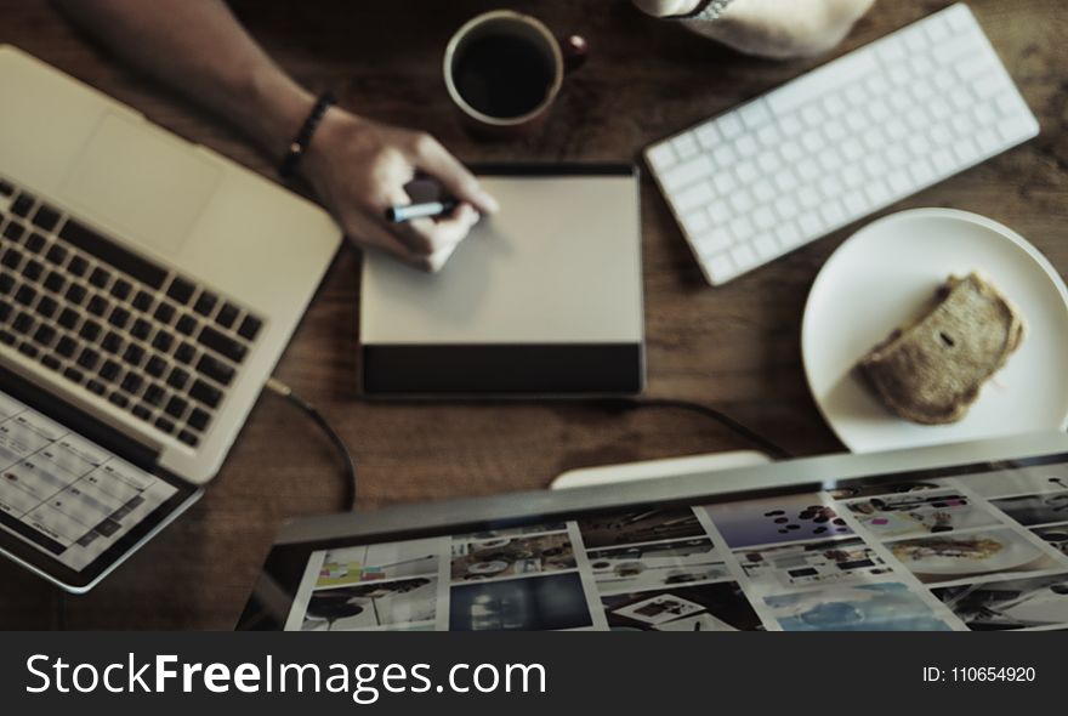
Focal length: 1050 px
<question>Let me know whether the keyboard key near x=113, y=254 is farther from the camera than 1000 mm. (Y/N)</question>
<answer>N</answer>
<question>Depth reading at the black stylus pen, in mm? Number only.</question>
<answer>790</answer>
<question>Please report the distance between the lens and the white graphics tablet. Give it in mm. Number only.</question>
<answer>821</answer>
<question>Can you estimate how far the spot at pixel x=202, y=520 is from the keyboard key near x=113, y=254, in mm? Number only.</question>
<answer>222</answer>
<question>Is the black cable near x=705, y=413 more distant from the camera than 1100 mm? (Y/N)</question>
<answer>N</answer>
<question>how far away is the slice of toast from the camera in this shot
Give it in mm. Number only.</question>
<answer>790</answer>
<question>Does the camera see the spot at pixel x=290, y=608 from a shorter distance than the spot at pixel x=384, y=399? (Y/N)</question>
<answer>Y</answer>
